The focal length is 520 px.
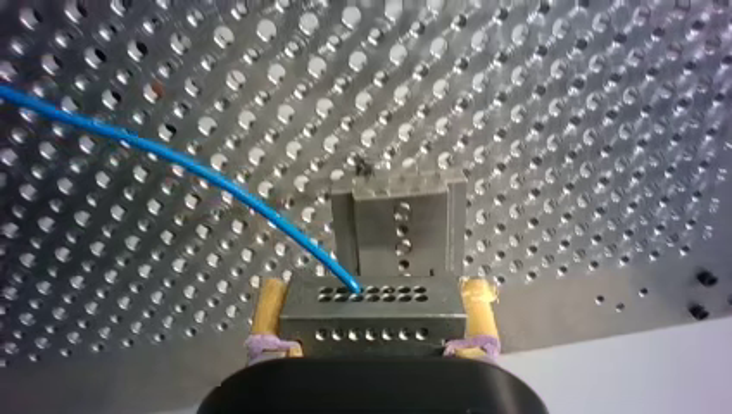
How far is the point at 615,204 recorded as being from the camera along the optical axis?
34.1 cm

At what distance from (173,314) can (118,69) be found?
16.1cm

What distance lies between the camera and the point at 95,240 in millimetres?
310

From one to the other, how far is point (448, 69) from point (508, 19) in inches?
1.53

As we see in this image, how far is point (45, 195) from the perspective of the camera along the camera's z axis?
291 millimetres

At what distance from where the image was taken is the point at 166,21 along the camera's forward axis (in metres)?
0.252

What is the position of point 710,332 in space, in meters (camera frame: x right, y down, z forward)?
(0.271, 0.087, 0.412)

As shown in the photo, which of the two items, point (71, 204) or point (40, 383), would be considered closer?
point (71, 204)

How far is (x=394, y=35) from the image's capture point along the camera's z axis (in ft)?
0.881

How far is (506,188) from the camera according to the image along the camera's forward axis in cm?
32.6

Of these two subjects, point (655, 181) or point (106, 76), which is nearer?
point (106, 76)

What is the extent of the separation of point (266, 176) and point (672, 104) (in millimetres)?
243

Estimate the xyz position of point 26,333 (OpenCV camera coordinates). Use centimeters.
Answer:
(-22.2, 7.3, 33.9)

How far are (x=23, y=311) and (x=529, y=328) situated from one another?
13.62 inches

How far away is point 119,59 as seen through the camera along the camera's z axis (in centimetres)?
25.8

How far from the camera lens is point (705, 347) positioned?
420 millimetres

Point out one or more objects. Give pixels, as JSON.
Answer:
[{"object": "grey connector", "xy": [372, 332]}, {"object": "blue cable", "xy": [173, 159]}, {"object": "holder", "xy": [403, 226]}]
